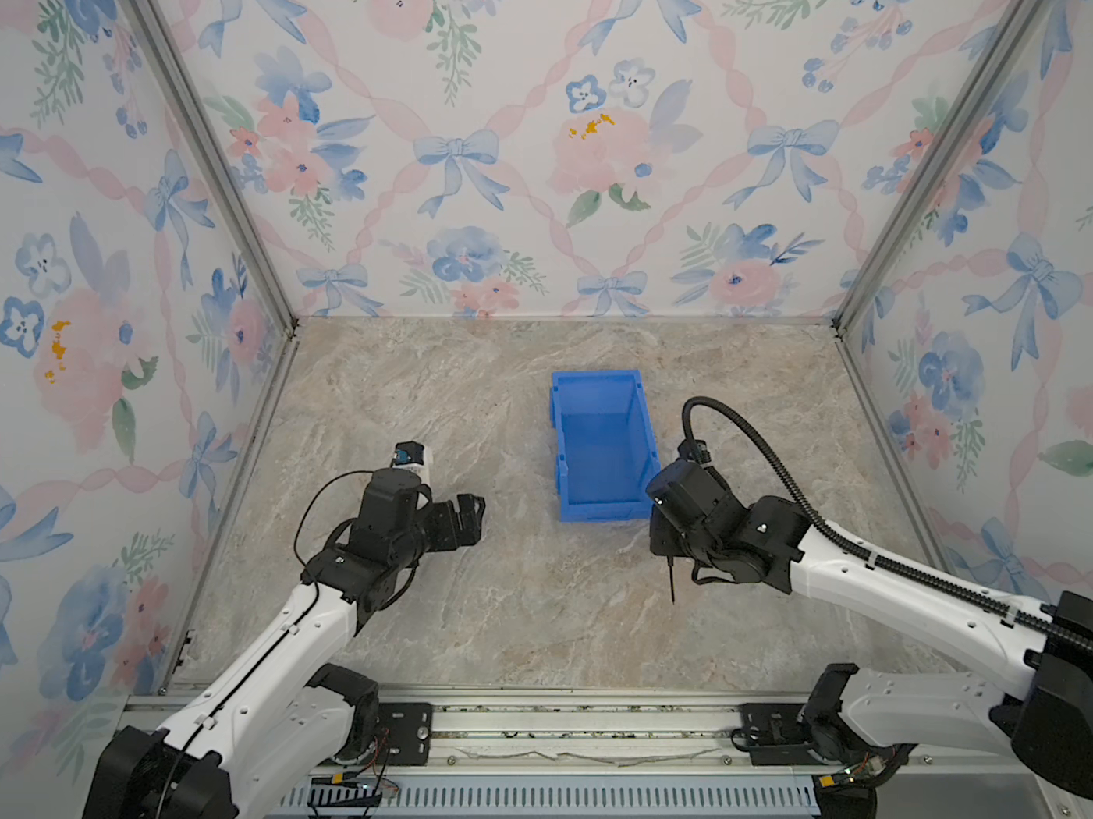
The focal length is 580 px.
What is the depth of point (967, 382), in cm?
91.5
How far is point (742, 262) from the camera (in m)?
1.15
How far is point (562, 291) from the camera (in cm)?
120.9
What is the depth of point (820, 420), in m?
1.07
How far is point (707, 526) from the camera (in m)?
0.60
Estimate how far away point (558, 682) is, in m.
0.80
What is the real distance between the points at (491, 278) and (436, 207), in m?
0.19
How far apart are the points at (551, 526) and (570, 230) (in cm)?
54.2
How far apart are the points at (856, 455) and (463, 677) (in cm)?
75.4
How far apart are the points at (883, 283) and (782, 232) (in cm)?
23.3
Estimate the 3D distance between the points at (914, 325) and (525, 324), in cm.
71.9
